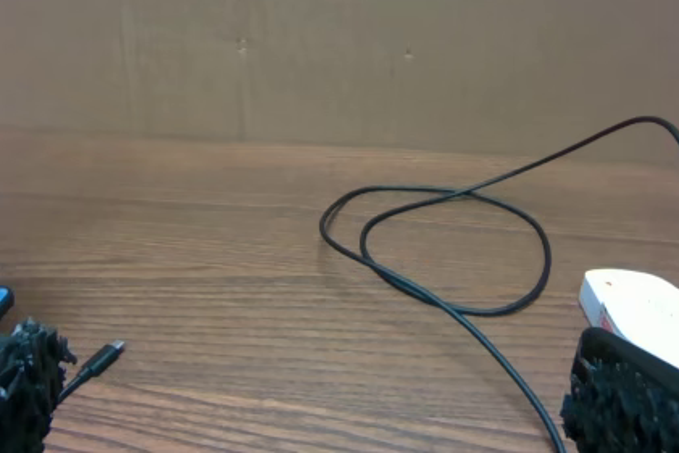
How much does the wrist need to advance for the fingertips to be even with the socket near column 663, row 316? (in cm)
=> The socket near column 663, row 316: 16.6 cm.
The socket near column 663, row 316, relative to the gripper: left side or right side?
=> My answer: right.
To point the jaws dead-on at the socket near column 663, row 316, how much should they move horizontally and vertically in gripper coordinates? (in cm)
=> Shift 19.8 cm to the right and 13.6 cm down.
